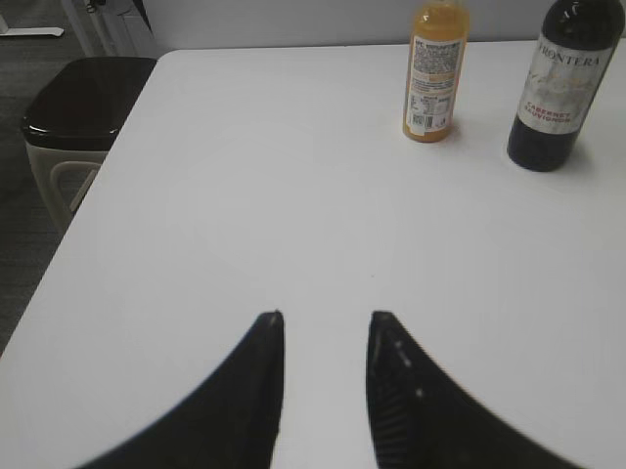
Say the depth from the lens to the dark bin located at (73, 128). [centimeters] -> 76.5 cm
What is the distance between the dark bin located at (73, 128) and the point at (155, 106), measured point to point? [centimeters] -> 31.7 cm
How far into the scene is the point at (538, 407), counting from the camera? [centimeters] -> 29.3 cm
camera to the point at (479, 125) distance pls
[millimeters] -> 478 mm
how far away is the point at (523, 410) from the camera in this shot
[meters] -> 0.293 m
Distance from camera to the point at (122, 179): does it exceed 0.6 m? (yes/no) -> no
